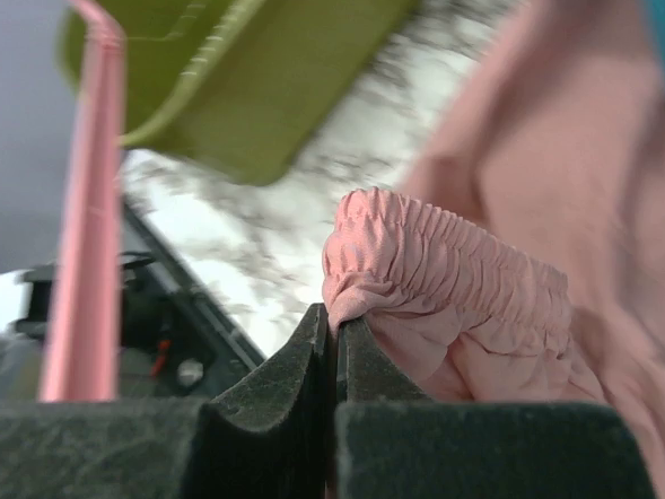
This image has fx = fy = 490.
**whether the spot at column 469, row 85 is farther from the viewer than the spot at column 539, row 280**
yes

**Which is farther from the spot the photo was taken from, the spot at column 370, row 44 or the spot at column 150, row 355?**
spot at column 150, row 355

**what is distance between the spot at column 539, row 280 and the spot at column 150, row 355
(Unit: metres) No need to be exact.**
0.50

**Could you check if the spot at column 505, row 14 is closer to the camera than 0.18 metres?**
no

